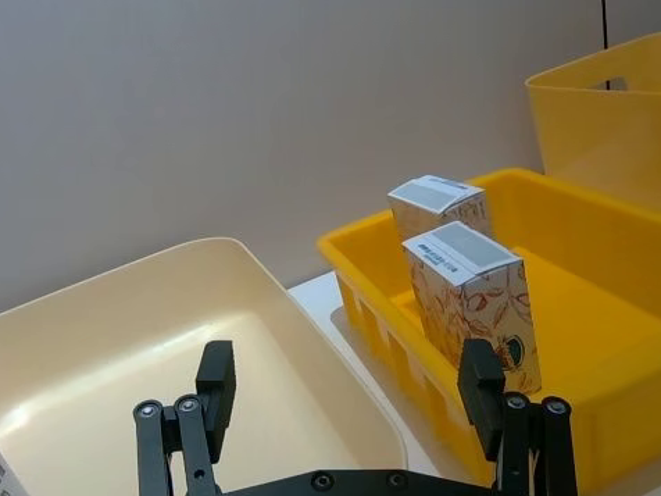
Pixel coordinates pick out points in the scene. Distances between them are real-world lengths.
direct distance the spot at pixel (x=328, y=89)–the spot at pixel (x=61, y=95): 211 mm
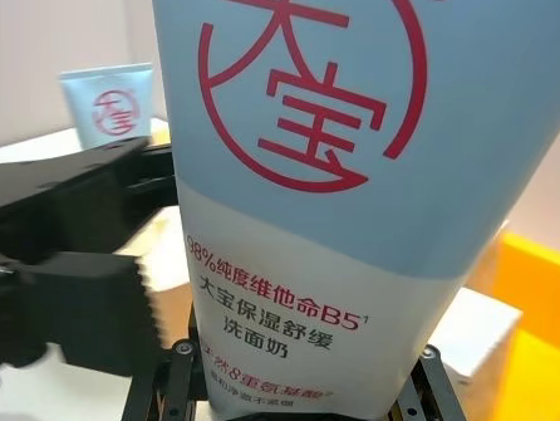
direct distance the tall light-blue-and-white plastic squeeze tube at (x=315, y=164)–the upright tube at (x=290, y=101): 11 mm
